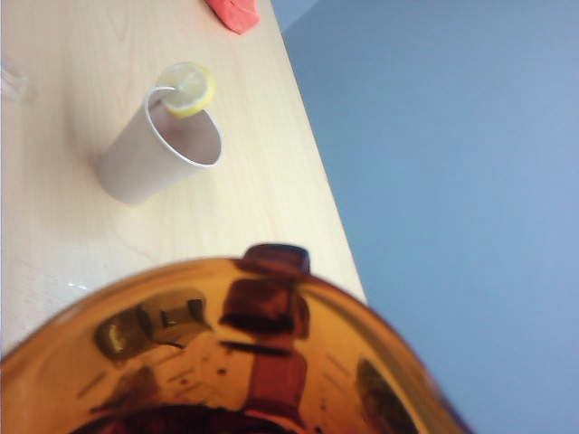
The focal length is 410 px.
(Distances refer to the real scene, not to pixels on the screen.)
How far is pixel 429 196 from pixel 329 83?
862 mm

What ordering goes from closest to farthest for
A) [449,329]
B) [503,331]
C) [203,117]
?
[203,117] → [503,331] → [449,329]

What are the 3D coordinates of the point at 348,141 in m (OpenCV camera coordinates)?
(0.268, -0.369, 2.042)

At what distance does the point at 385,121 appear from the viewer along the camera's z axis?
75.85 inches

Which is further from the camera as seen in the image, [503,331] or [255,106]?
[503,331]

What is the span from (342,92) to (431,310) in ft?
3.805

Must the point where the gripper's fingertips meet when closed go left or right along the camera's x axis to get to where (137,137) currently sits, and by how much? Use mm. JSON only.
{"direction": "left", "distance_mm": 112}

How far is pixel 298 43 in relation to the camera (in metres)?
2.390

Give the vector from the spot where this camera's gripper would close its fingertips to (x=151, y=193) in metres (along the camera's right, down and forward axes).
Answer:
(-0.119, -0.057, 0.272)

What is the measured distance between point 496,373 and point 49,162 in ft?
5.141

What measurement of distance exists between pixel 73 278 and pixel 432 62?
1.854 metres

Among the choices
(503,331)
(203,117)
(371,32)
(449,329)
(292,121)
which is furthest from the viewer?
(371,32)

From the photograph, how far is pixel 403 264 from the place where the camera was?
1.740m

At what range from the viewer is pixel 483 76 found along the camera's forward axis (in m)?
1.670

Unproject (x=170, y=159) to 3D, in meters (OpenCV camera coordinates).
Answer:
(-0.095, -0.043, 0.316)

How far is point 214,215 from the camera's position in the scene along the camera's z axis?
458 mm

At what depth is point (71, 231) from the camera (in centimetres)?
32.0

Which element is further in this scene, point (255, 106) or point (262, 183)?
point (255, 106)

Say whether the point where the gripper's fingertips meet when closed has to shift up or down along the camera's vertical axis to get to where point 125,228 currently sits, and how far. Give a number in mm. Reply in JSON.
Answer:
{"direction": "up", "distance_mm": 26}

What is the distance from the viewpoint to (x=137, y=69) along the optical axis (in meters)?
0.462

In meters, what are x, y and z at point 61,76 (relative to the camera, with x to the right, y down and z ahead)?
(-0.212, -0.127, 0.377)

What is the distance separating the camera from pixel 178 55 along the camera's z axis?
1.758 ft

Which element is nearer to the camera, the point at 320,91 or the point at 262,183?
the point at 262,183

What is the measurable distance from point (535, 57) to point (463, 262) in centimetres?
82.1

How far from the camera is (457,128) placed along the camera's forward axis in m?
1.700

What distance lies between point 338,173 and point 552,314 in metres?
1.071

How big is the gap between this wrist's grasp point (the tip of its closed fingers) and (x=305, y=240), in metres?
0.491
